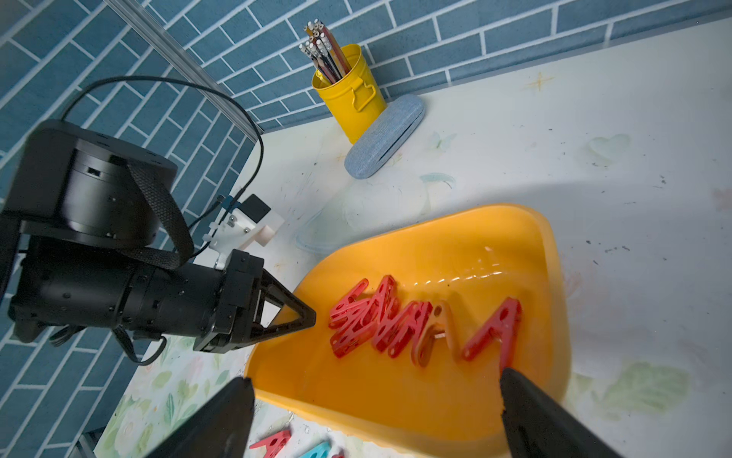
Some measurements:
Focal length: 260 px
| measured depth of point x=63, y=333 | 18.7 centimeters |
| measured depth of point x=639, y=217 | 24.2 centimeters |
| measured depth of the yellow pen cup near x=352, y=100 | 40.3 centimeters |
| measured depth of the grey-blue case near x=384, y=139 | 40.7 centimeters |
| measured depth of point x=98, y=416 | 51.6 centimeters |
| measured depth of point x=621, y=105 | 29.7 centimeters |
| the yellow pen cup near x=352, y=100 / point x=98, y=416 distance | 75.3 centimeters |
